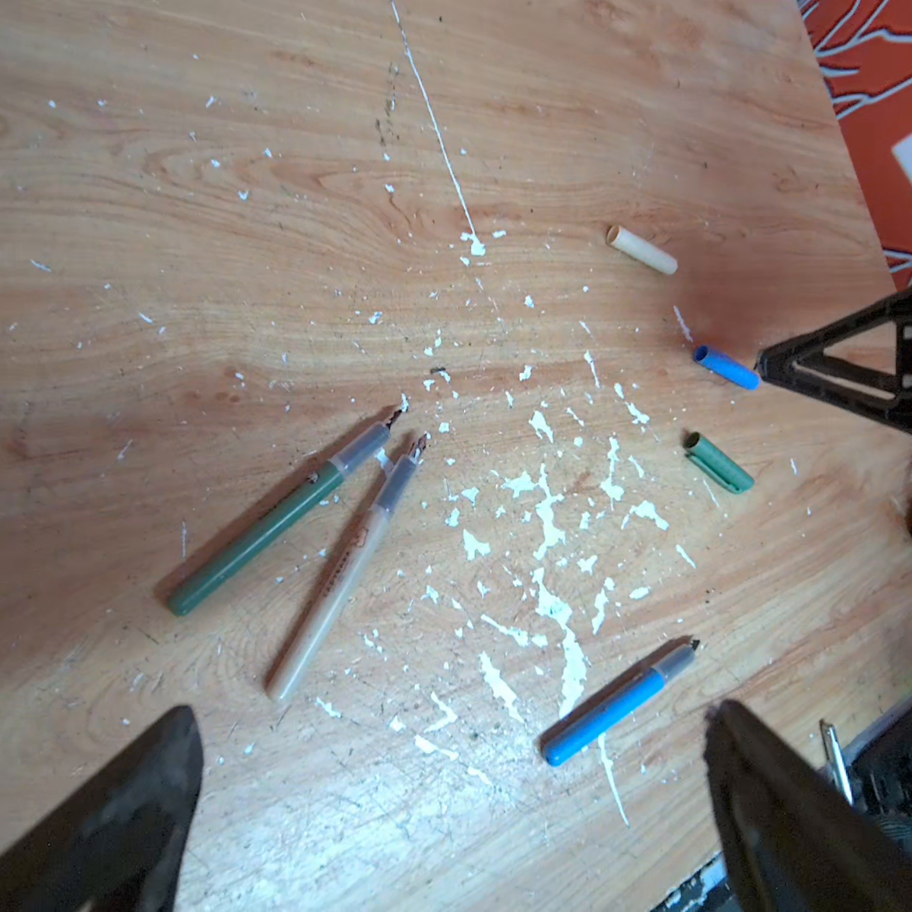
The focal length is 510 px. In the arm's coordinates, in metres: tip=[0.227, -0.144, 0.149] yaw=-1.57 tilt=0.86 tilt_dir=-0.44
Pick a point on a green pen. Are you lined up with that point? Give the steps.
Green pen: pixel (346, 460)
Going straight down, the gripper lands at: (298, 663)
Gap right in the image ≈ 0.016 m
Gap up in the image ≈ 0.080 m
Image right, in the arm's axes = (cos(yaw), sin(yaw)) = (cos(-1.57), sin(-1.57)) = (0.001, -1.000)
Image up, in the arm's axes = (-sin(yaw), cos(yaw)) = (1.000, 0.001)
Move = gap right * image right + gap up * image up = 0.016 * (0.001, -1.000) + 0.080 * (1.000, 0.001) = (0.080, -0.016) m
Goal = tip + move = (0.227, -0.144) + (0.080, -0.016) = (0.307, -0.160) m
Distance to move = sqrt(0.080^2 + (-0.016)^2) = 0.082 m
Lined up (within 0.02 m)? 0.082 >= 0.02, so no
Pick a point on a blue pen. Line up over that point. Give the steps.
Blue pen: pixel (574, 733)
Going straight down, the gripper lands at: (298, 663)
Gap right in the image ≈ 0.137 m
Gap up in the image ≈ -0.036 m
Image right, in the arm's axes = (cos(yaw), sin(yaw)) = (cos(-1.57), sin(-1.57)) = (0.001, -1.000)
Image up, in the arm's axes = (-sin(yaw), cos(yaw)) = (1.000, 0.001)
Move = gap right * image right + gap up * image up = 0.137 * (0.001, -1.000) + (-0.036) * (1.000, 0.001) = (-0.036, -0.137) m
Goal = tip + move = (0.227, -0.144) + (-0.036, -0.137) = (0.191, -0.281) m
Distance to move = sqrt((-0.036)^2 + (-0.137)^2) = 0.142 m
Lined up already (within 0.02 m)? 0.142 >= 0.02, so no
